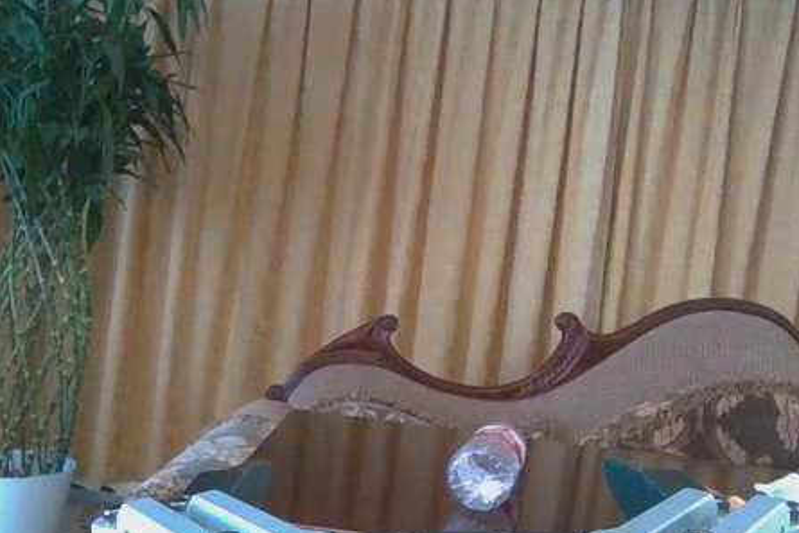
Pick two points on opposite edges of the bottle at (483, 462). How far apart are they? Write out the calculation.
Real size ~ 6.2 cm
Opposite edges: (464, 445), (513, 490)
Size in the image = sqrt((513 - 464)**2 + (490 - 445)**2) = 67 px
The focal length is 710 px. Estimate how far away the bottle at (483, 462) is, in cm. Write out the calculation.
Depth = focal length * real size / size in the image = 710 * 6.2 / 67 = 65.7 cm
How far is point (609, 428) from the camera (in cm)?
197.4
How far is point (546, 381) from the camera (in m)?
2.197
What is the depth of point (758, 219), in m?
2.756
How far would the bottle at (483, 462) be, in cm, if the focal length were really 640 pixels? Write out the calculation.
Depth = focal length * real size / size in the image = 640 * 6.2 / 67 = 59.2 cm
